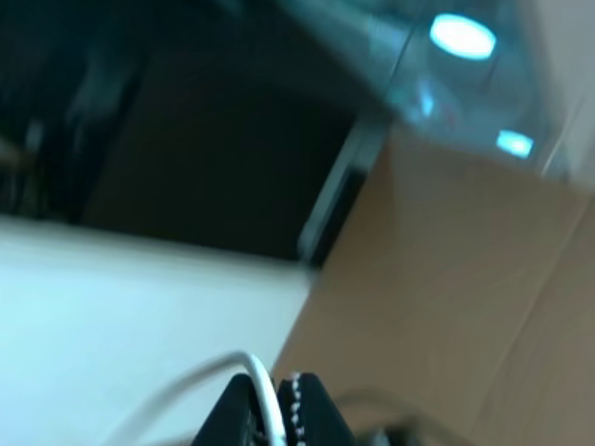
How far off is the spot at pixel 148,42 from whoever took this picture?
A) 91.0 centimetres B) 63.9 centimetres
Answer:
B)
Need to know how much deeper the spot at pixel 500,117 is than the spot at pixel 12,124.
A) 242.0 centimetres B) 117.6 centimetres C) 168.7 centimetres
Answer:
C)
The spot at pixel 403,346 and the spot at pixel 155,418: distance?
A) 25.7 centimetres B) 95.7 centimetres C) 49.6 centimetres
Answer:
C)
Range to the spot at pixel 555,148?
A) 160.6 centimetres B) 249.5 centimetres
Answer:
B)
